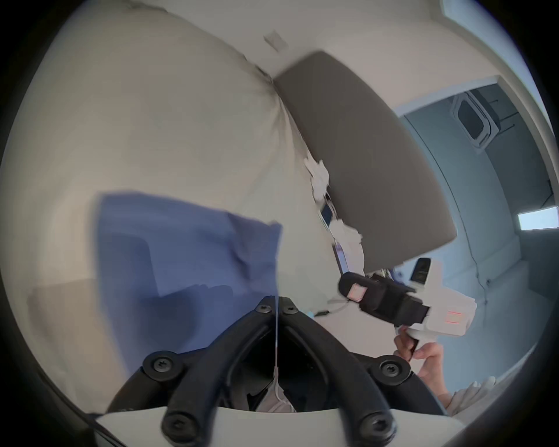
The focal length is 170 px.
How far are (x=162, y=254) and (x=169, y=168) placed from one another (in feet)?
0.389

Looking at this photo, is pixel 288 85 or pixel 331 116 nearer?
pixel 331 116

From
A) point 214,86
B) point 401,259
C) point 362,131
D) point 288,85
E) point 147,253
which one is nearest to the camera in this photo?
point 147,253

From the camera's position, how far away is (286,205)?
40.0cm

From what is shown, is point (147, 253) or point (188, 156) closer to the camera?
point (147, 253)

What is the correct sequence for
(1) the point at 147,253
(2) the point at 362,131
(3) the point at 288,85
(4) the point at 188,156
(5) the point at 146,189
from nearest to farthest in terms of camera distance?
(1) the point at 147,253, (5) the point at 146,189, (4) the point at 188,156, (2) the point at 362,131, (3) the point at 288,85

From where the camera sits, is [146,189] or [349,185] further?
[349,185]

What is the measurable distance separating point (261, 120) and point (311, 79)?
2.353ft

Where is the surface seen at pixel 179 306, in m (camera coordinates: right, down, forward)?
(-0.097, 0.079, 0.129)

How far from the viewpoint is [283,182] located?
429 millimetres

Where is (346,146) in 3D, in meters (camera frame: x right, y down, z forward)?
(0.311, -0.368, 0.687)

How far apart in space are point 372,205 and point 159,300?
28.56 inches

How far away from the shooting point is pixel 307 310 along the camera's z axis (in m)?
0.318

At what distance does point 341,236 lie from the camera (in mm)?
628

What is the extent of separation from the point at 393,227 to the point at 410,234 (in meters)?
0.082

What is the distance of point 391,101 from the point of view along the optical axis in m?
0.588

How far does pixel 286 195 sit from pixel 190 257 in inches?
11.96

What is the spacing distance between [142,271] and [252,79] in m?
0.932

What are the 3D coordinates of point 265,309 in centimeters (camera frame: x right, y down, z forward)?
(-0.8, 4.9, 8.7)

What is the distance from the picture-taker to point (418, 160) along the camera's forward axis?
0.498m

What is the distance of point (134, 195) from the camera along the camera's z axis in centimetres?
13.5

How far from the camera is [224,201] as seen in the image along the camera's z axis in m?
0.246

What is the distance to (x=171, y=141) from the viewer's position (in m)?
0.194
